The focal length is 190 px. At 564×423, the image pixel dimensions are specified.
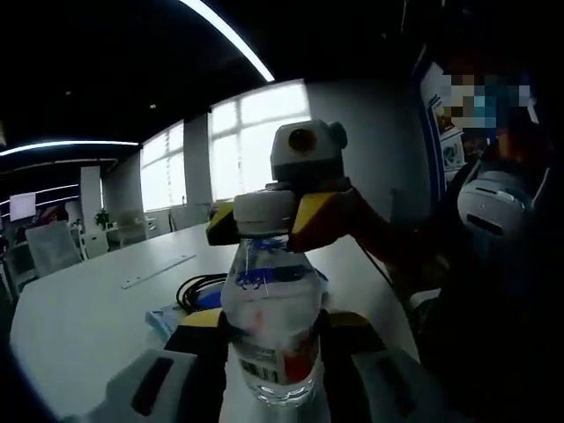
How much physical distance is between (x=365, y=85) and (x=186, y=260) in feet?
9.320

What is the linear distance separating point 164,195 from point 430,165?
15.792 ft

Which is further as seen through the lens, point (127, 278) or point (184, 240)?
point (184, 240)

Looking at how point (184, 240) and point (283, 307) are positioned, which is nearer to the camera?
point (283, 307)

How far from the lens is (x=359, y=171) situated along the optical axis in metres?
2.164

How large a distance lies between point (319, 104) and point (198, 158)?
2219mm

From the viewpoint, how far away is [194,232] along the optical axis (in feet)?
3.467

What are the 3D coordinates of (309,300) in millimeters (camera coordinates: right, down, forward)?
(15, 37, 85)

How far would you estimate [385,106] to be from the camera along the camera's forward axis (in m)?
1.831

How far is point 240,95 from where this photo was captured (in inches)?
101.49

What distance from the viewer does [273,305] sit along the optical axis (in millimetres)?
80

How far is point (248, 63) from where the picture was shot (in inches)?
76.84

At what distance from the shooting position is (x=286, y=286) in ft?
0.272

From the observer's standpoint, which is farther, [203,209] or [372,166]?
[372,166]

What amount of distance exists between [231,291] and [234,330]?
2.3 cm

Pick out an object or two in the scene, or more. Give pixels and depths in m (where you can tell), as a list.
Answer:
- black cable (198, 289)
- white desk (79, 326)
- bottle (269, 326): 0.079 m

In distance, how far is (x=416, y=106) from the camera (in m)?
1.632

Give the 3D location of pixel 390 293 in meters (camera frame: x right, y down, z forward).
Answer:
(0.189, 0.118, 0.260)
